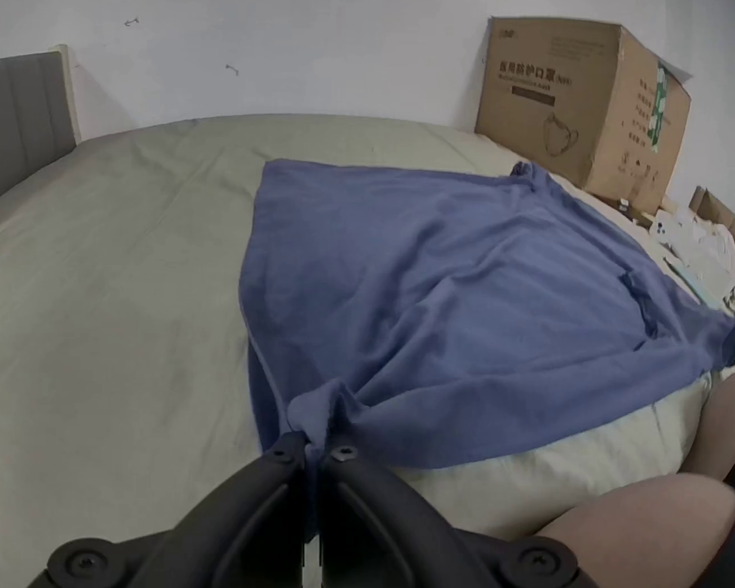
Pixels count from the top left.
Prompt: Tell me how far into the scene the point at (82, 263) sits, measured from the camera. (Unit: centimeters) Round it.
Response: About 22 cm.

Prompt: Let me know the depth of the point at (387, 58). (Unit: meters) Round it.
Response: About 0.94 m.

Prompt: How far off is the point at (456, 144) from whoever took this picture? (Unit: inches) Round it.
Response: About 32 in.

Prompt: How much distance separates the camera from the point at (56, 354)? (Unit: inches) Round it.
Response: About 6 in.

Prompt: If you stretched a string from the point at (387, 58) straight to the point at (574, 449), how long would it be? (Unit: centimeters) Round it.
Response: About 120 cm.

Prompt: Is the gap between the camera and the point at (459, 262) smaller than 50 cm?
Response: Yes.

